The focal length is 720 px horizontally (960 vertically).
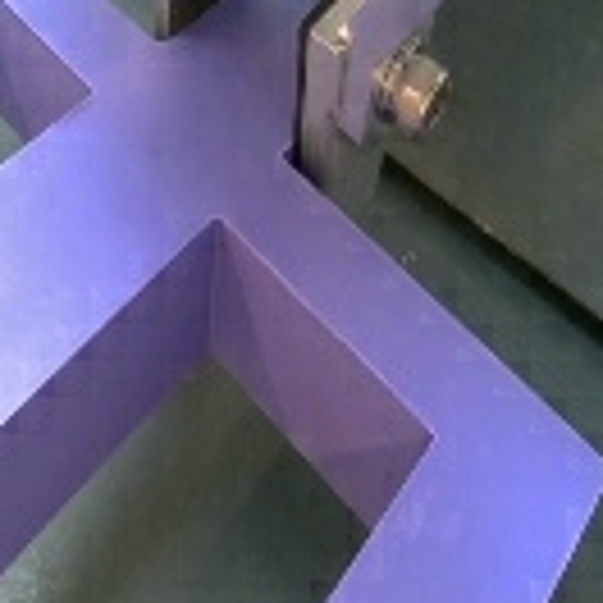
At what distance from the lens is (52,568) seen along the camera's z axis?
0.167 m

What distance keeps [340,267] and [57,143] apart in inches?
2.03

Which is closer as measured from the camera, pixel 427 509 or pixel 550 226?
pixel 427 509

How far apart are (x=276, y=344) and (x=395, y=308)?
0.070 ft

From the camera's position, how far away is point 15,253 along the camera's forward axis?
10.8cm

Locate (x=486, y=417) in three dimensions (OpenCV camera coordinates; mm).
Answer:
(27, 13, 109)

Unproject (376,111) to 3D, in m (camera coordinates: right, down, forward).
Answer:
(0.012, -0.024, 0.119)

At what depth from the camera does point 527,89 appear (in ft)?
0.715

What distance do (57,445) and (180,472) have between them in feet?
0.251

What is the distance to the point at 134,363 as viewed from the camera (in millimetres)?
118

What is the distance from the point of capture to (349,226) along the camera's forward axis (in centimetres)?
12.2

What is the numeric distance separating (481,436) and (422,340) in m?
0.014

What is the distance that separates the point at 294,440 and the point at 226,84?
5.2cm

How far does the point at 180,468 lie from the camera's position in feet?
0.602

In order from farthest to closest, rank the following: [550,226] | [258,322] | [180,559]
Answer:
[550,226] > [180,559] > [258,322]

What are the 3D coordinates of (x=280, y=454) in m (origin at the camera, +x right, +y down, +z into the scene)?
(-0.006, 0.030, 0.190)

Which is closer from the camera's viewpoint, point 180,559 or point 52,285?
point 52,285

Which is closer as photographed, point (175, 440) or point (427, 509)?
point (427, 509)

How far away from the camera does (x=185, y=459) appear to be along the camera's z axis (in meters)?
0.185

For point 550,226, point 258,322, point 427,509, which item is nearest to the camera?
point 427,509

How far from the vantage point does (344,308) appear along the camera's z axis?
0.114 meters

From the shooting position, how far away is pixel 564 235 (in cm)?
21.7
